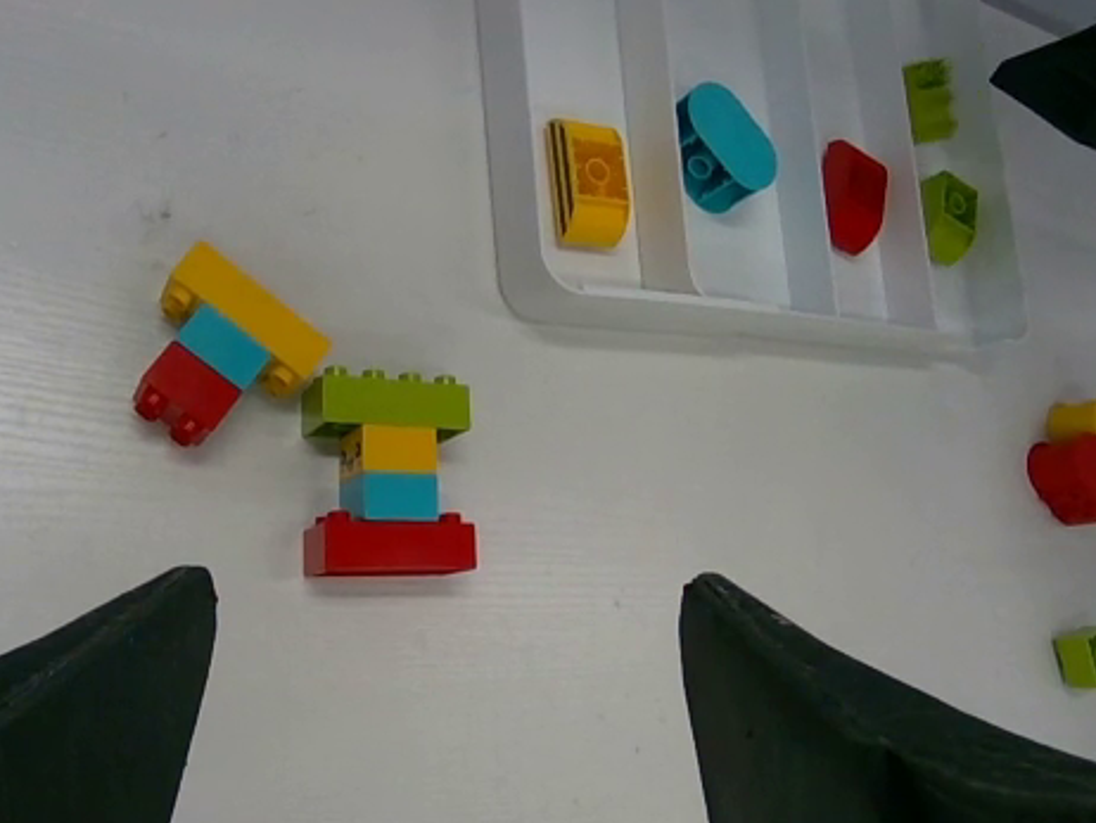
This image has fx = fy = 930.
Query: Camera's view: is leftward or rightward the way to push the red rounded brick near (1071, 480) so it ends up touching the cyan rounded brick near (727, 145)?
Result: leftward
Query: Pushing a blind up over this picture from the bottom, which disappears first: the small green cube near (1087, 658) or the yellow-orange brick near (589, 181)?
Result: the small green cube
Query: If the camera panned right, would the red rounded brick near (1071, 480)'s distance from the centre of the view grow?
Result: no
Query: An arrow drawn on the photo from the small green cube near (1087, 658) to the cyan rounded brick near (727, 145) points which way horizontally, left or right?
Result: left
